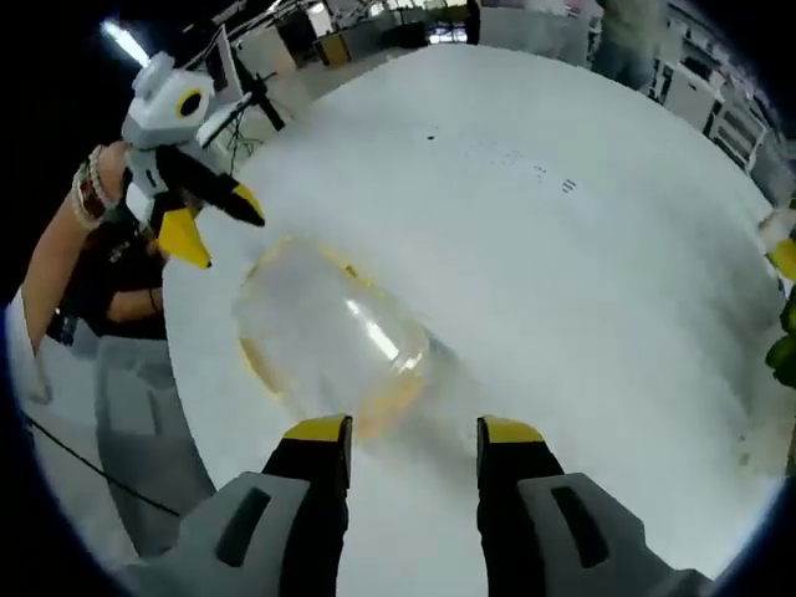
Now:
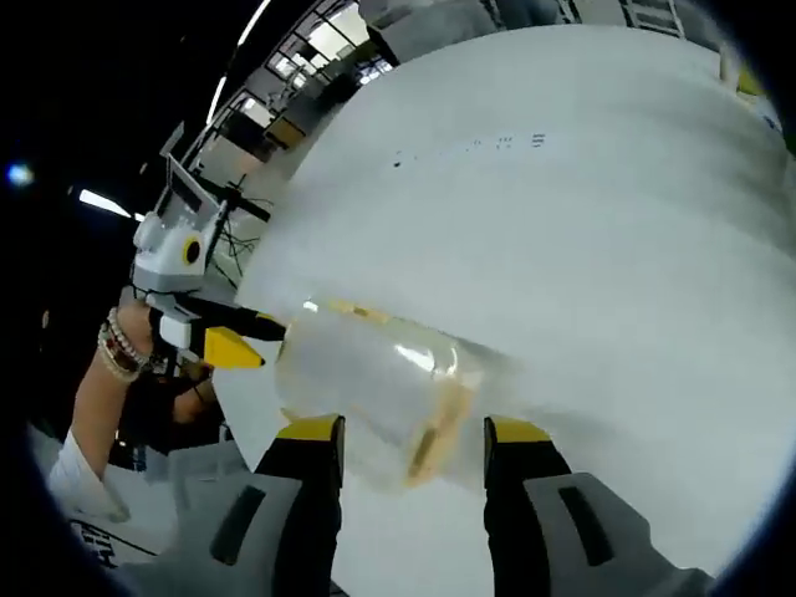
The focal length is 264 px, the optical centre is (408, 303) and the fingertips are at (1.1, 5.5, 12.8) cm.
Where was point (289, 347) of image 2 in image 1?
[262, 272]
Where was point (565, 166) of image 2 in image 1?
[579, 222]
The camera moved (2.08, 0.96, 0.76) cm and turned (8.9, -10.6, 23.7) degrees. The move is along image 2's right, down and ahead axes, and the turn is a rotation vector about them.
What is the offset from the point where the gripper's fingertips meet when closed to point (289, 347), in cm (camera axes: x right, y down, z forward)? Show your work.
In image 1: (262, 272)
Lens distortion: too large to triangulate
Depth by eye ~ 22.8 cm
Right of the camera ~ -11.2 cm
Down from the camera ~ 4.2 cm
From the fingertips = (right, down, depth) - fingertips = (-11.2, 4.2, 22.8) - (1.1, 5.5, 12.8) = (-12.3, -1.3, 10.0) cm
Is that point where the fingertips would close? no
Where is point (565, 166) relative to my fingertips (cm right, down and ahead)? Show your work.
In image 1: (579, 222)
Lens distortion: too large to triangulate
Depth by eye ~ 20.3 cm
Right of the camera ~ 15.7 cm
Down from the camera ~ -13.7 cm
From the fingertips = (right, down, depth) - fingertips = (15.7, -13.7, 20.3) - (1.1, 5.5, 12.8) = (14.6, -19.2, 7.5) cm
Is that point where the fingertips would close? no
